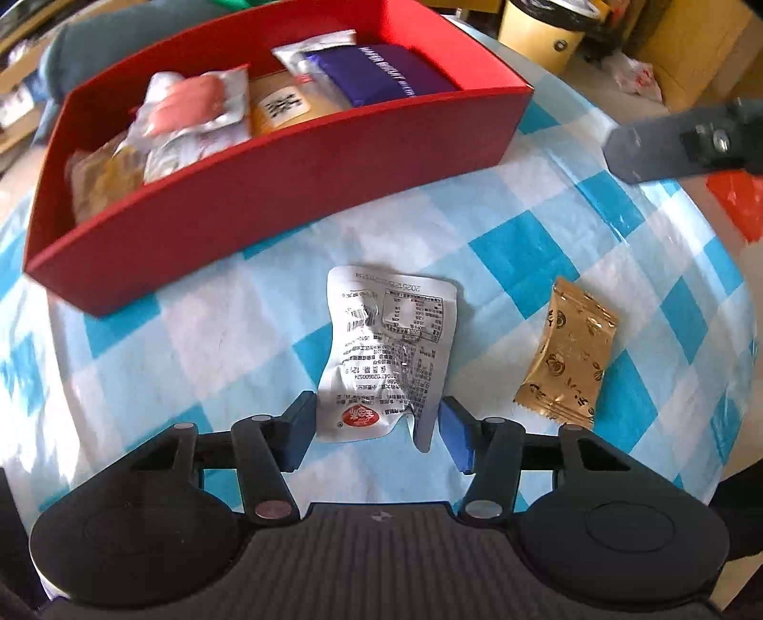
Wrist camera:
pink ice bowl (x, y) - not in frame
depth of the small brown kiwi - can't see any small brown kiwi
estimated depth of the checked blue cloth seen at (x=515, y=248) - 20 centimetres
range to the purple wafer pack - 19 centimetres
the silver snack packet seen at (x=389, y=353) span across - 6 centimetres
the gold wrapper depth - 17 centimetres
